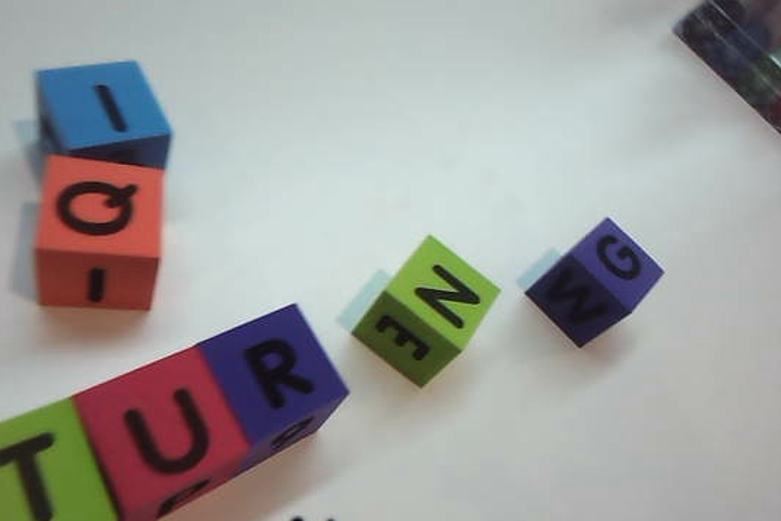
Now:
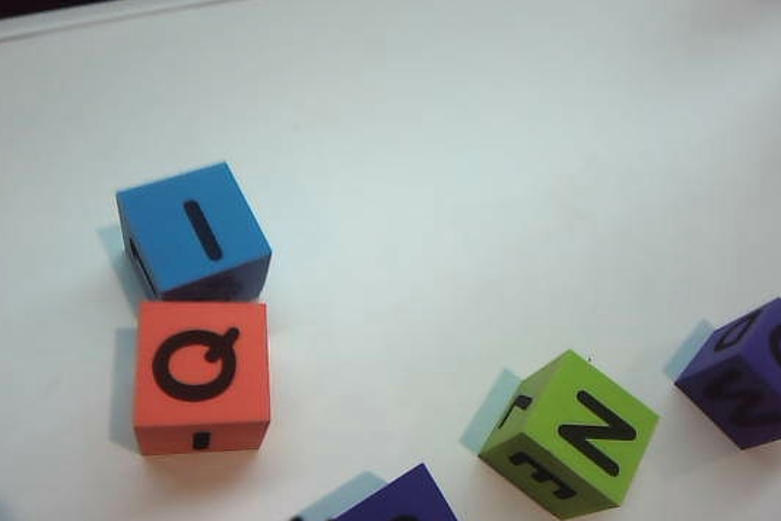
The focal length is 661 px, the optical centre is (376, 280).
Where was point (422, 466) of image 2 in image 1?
[294, 305]
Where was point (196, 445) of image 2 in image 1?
[91, 293]
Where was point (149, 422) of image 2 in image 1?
[49, 246]
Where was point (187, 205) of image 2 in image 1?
[98, 87]
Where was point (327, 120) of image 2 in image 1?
[232, 62]
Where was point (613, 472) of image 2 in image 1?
[459, 325]
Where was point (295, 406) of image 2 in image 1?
[188, 280]
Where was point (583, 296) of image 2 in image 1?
[451, 222]
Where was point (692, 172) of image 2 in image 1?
[550, 139]
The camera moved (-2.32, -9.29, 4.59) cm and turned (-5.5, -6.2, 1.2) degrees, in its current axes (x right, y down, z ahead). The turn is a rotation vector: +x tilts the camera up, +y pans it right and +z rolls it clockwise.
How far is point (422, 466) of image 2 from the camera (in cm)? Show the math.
Match in image 1: (294, 305)
Lens distortion: small
With the camera's turn undone = (294, 305) rotated by (5.5, 6.2, -1.2) degrees = (366, 242)
Shift in y = 242 - 466 = -224 px
Pixels from centre = 242 - 280 = -38 px
Depth = (focal length × move down - pixels from centre × move ahead) / shift = (661 × (-9.29) - (-38) × 4.59) / (-224) = (-6140.69 - (-174.42)) / (-224) = -5966.27 / (-224) = 26.6 cm
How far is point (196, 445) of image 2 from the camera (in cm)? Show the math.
Match in image 1: (91, 293)
Lens distortion: small
With the camera's turn undone = (91, 293) rotated by (5.5, 6.2, -1.2) degrees = (172, 235)
Shift in y = 235 - 445 = -210 px
Pixels from centre = 235 - 280 = -45 px
Depth = (focal length × move down - pixels from centre × move ahead) / shift = (661 × (-9.29) - (-45) × 4.59) / (-210) = (-6140.69 - (-206.55)) / (-210) = -5934.14 / (-210) = 28.3 cm
